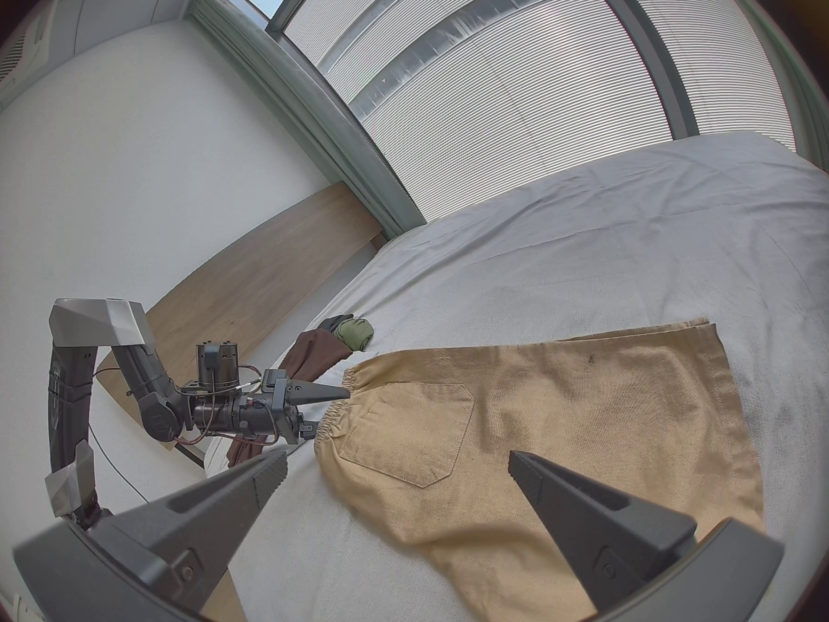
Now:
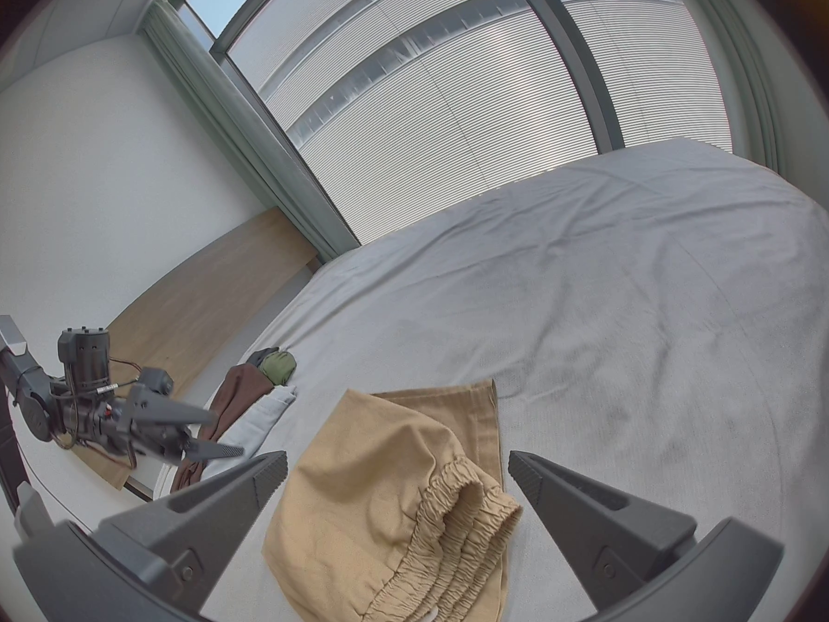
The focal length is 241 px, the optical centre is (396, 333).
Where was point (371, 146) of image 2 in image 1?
[440, 121]
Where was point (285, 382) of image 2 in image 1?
[363, 348]
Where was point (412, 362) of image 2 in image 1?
[522, 327]
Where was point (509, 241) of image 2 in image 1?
[605, 215]
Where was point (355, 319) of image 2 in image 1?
[440, 288]
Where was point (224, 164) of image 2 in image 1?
[288, 139]
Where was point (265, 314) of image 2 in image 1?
[330, 287]
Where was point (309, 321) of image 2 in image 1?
[382, 291]
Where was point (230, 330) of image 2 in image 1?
[296, 300]
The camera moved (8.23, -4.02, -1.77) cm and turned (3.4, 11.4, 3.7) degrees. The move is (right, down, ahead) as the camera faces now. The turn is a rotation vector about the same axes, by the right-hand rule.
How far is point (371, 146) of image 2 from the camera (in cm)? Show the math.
Match in image 1: (440, 121)
Lens distortion: too large to triangulate
Estimated depth ≈ 98.8 cm
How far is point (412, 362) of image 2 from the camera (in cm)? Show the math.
Match in image 1: (522, 327)
Lens distortion: too large to triangulate
Estimated depth ≈ 34.8 cm
